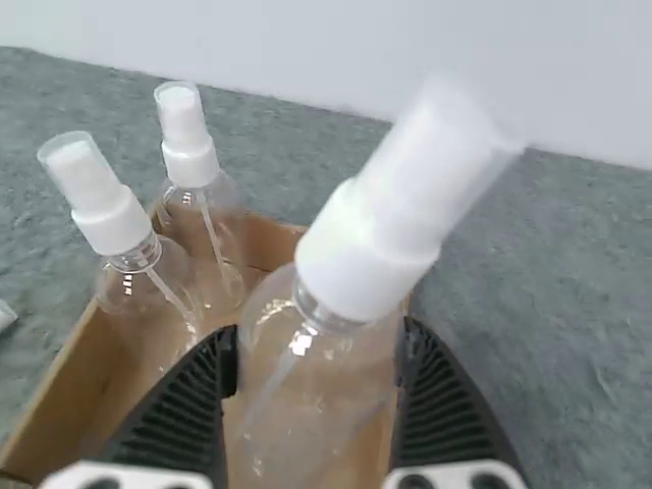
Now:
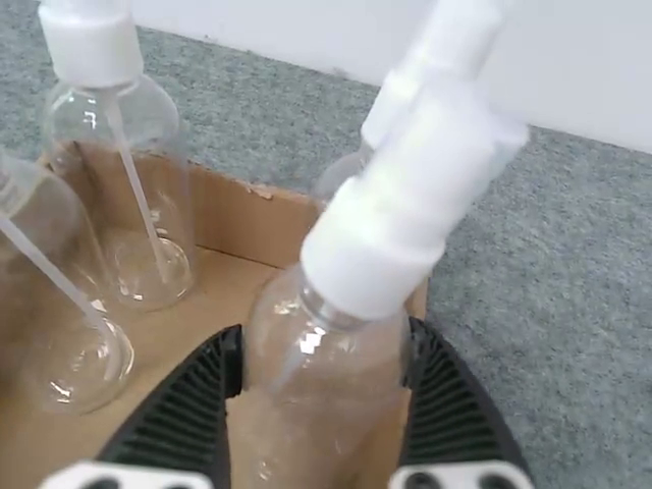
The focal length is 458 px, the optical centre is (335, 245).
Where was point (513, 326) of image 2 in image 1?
[486, 317]
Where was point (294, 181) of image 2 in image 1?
[315, 209]
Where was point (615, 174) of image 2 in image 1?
[579, 185]
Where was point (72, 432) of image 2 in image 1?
hidden
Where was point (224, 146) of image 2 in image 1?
[259, 183]
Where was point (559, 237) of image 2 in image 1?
[527, 244]
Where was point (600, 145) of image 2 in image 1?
[569, 159]
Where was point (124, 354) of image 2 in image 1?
hidden
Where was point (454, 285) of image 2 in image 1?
[441, 287]
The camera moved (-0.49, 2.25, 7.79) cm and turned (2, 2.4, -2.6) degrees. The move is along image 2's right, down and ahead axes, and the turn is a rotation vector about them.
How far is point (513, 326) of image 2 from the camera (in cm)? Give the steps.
In image 1: (486, 317)
Lens distortion: small
Corrected for the turn = (486, 317) rotated by (-2, -2.4, 2.6) degrees = (462, 339)
Parallax in x = 462 - 513 = -51 px
Pixels from centre = 462 - 335 = 127 px
Depth = (focal length × move right - pixels from centre × move ahead) / parallax = (458 × (-0.49) - 127 × 7.79) / (-51) = (-224.42 - 989.33) / (-51) = -1213.75 / (-51) = 23.8 cm
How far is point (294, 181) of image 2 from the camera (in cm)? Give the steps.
In image 1: (315, 209)
Lens distortion: small
Corrected for the turn = (315, 209) rotated by (-2, -2.4, 2.6) degrees = (297, 224)
Parallax in y = 224 - 181 = 43 px
Pixels from centre = 224 - 245 = -21 px
Depth = (focal length × move down - pixels from centre × move ahead) / parallax = (458 × 2.25 - (-21) × 7.79) / 43 = (1030.5 - (-163.59)) / 43 = 1194.09 / 43 = 27.8 cm
